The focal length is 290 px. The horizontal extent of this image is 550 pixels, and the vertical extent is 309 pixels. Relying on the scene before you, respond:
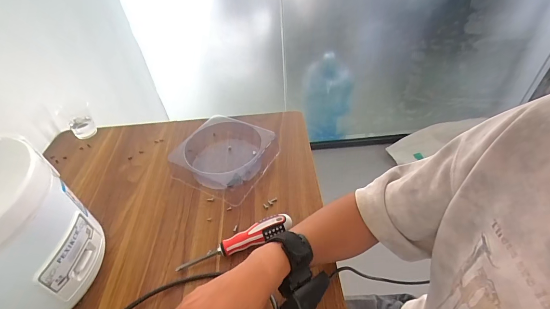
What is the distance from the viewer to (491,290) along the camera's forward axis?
23.9 cm

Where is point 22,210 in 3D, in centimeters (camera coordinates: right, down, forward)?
(-26.8, 6.0, 30.6)

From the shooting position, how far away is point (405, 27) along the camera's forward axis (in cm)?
122.0

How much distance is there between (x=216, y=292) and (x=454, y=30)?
151.1 centimetres

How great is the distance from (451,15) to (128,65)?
1.43 metres

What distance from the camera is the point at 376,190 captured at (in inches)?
15.75

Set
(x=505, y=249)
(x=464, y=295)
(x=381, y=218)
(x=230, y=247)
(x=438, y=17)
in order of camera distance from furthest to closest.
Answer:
(x=438, y=17) → (x=230, y=247) → (x=381, y=218) → (x=464, y=295) → (x=505, y=249)

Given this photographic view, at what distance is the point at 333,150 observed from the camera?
177.2cm

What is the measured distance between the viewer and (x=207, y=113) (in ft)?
6.34

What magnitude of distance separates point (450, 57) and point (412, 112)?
0.32m

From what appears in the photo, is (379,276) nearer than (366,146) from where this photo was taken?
Yes

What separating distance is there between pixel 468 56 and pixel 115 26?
5.186 feet

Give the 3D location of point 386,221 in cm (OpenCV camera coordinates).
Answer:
(14.7, 8.8, 37.7)

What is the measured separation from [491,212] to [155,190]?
0.53 meters

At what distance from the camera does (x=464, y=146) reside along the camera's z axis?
298mm

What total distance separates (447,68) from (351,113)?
507 millimetres

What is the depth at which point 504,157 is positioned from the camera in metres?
0.24

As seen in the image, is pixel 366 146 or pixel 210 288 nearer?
pixel 210 288

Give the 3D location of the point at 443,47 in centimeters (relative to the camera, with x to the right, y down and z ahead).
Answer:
(78.9, -50.0, 135.1)

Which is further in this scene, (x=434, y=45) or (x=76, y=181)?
(x=434, y=45)

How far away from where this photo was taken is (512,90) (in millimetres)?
1556

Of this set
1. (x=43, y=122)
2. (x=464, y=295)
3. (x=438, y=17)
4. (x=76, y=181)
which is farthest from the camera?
(x=438, y=17)

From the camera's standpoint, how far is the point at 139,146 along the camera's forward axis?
67.4cm
